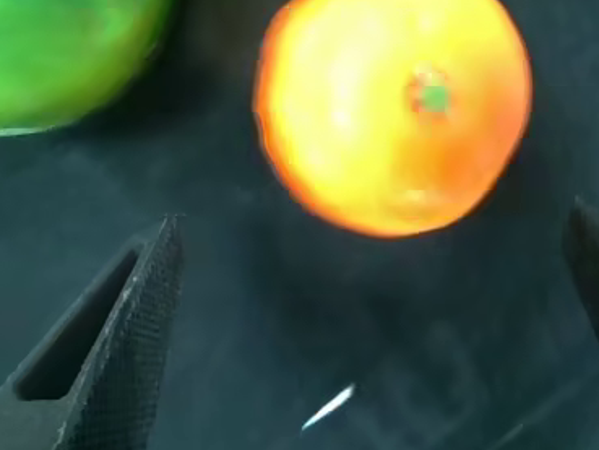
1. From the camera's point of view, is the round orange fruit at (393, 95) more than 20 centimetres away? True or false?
False.
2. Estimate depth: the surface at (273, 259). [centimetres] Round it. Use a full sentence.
In this image, the depth of the surface at (273, 259) is roughly 18 centimetres.
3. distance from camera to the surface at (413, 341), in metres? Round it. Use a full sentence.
The distance from the camera to the surface at (413, 341) is 0.19 metres.
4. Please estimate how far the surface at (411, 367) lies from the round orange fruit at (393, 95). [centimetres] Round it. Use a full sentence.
The straight-line distance between the surface at (411, 367) and the round orange fruit at (393, 95) is 11 centimetres.
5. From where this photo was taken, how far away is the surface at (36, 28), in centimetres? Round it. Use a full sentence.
The distance from the camera to the surface at (36, 28) is 11 centimetres.
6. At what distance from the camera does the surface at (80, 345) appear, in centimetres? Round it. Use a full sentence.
The camera is separated from the surface at (80, 345) by 9 centimetres.
